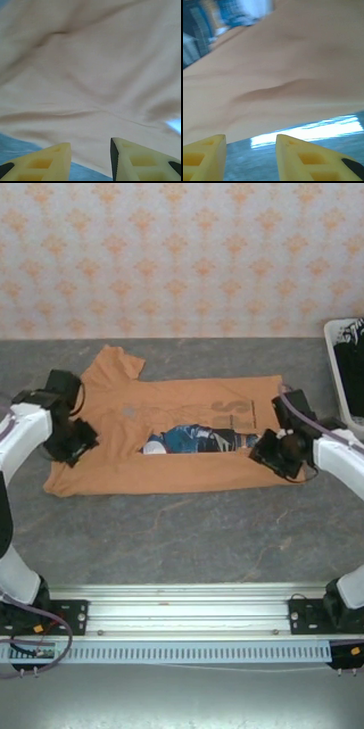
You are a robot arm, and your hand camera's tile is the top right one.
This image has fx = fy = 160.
**How far must the arm move sideways so the gripper is aligned with the cloth seen at (281,78)?**
right: 2.9 centimeters

**How far away does the cloth seen at (281,78) sit from the point where this was shot?**
14.9 centimeters

